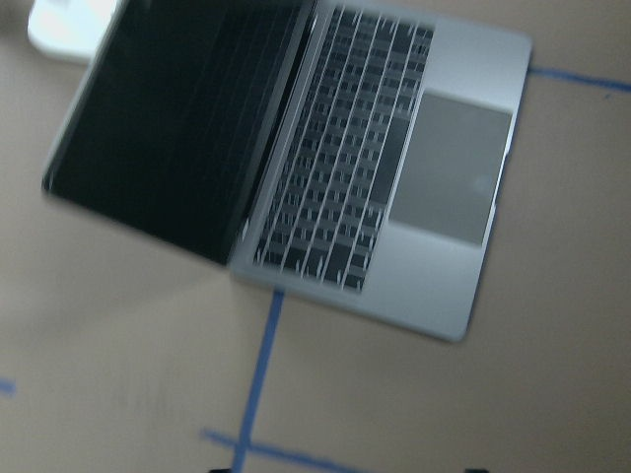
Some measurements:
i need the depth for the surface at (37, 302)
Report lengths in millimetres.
I'd say 415mm.
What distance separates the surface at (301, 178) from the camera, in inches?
Roughly 16.7in.
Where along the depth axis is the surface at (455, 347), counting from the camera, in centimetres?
Maybe 39.7cm.
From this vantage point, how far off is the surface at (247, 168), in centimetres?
The depth is 41.3cm.
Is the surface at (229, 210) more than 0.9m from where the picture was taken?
no
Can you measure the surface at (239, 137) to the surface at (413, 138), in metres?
It's about 0.161m.
